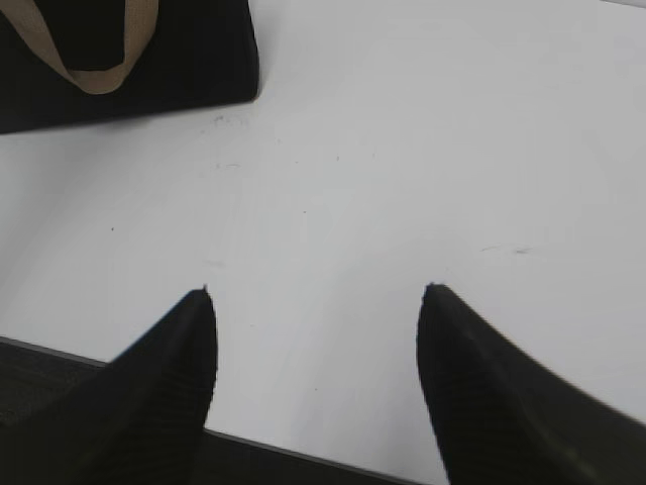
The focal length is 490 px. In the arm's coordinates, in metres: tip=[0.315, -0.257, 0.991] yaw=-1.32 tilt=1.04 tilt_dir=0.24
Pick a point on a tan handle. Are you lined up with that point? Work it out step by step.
Tan handle: at (23, 14)
Where the gripper would land if lowered vertically: (310, 475)
Error right in the image ≈ -0.216 m
Error up in the image ≈ 0.299 m
Image right, in the arm's axes = (cos(yaw), sin(yaw)) = (cos(-1.32), sin(-1.32)) = (0.248, -0.969)
Image up, in the arm's axes = (-sin(yaw), cos(yaw)) = (0.969, 0.248)
Move = error right × image right + error up × image up = -0.216 × (0.248, -0.969) + 0.299 × (0.969, 0.248) = (0.236, 0.283) m
New position = tip + move = (0.315, -0.257) + (0.236, 0.283) = (0.551, 0.026) m
Distance to move = √(0.236² + 0.283²) = 0.368 m
Lined up (within 0.02 m)? 0.368 ≥ 0.02, so no
